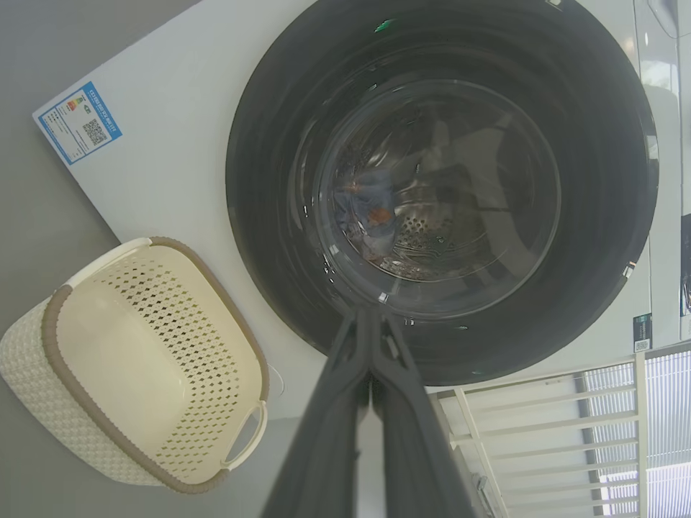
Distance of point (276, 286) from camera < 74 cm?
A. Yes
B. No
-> A
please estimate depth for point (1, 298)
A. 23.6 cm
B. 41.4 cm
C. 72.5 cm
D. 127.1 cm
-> B
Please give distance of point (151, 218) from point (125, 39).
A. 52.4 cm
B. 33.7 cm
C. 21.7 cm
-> C
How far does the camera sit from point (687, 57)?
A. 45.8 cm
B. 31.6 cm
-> B
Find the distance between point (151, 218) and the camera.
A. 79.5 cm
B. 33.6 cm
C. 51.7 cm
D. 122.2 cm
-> C
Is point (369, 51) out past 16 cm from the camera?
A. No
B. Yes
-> B
